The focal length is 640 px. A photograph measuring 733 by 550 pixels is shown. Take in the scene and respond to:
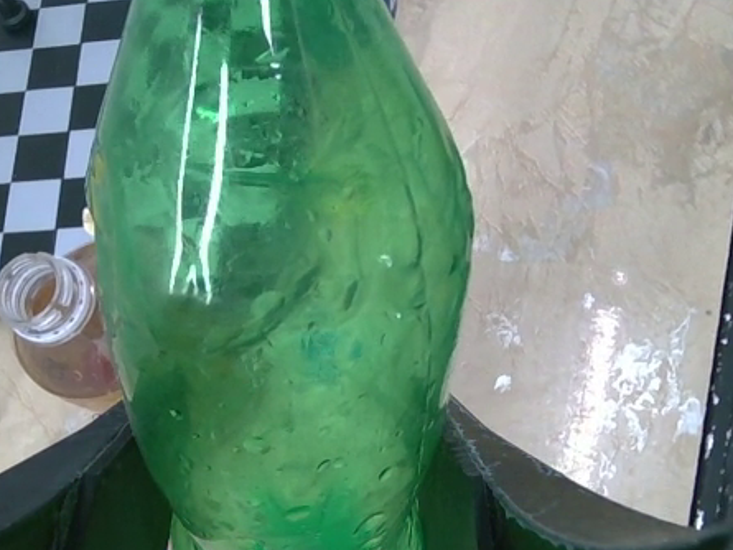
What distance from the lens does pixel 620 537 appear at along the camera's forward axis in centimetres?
6.2

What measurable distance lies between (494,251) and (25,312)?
266mm

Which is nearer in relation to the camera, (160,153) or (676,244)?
(160,153)

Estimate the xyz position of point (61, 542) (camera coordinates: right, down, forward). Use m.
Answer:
(-0.037, 0.032, 0.074)

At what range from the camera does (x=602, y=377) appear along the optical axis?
36.5cm

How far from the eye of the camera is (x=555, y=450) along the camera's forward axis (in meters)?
0.354

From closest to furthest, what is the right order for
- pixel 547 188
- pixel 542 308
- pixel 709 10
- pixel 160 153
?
pixel 160 153
pixel 542 308
pixel 547 188
pixel 709 10

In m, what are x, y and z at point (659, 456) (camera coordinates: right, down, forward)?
(0.157, 0.098, 0.349)

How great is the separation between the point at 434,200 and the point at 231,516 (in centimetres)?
5.5

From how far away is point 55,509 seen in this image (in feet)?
0.245

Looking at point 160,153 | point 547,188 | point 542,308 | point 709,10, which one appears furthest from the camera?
point 709,10

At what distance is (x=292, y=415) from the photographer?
8.4 centimetres

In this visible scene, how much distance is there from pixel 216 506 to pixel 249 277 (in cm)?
4.0

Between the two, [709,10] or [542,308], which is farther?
[709,10]

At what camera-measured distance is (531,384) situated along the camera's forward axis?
366 millimetres

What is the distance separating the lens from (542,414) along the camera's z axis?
361 millimetres

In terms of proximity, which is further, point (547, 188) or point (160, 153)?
point (547, 188)

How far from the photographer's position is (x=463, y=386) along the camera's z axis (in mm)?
369

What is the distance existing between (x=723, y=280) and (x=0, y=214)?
0.445 m

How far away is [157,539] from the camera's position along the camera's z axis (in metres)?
0.115

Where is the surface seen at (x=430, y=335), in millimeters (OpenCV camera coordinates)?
(9, 8, 90)

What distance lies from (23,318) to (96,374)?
0.035 meters

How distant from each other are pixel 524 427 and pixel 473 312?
71mm
